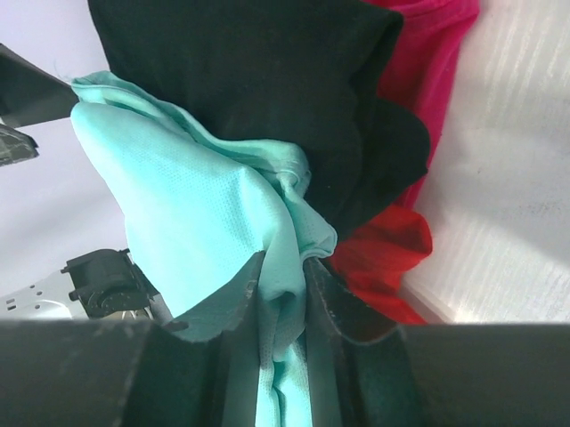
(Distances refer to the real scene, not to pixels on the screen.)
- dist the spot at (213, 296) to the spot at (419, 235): 4.4 inches.
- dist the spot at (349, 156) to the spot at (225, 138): 2.5 inches.
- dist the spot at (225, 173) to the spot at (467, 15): 4.3 inches.
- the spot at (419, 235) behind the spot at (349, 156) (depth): 1.5 inches.
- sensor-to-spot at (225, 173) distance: 5.8 inches.
